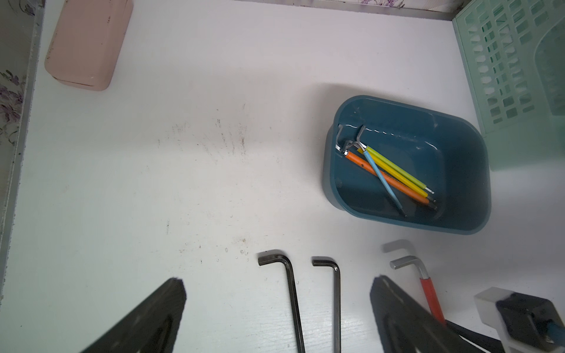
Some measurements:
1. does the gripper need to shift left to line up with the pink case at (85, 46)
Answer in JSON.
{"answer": true}
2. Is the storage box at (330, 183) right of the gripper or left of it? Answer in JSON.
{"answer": "right"}
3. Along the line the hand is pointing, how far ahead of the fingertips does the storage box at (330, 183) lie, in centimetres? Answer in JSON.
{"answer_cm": 16.6}
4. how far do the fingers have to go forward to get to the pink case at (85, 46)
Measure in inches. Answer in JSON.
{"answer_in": 10.4}
